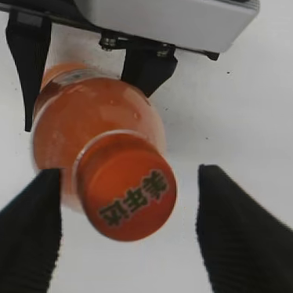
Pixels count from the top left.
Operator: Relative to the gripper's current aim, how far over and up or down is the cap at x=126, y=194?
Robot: left by 0.2cm / up by 0.6cm
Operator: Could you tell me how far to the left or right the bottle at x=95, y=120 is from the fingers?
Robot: left by 1.2cm
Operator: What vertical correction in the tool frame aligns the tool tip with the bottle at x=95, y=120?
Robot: up by 1.5cm
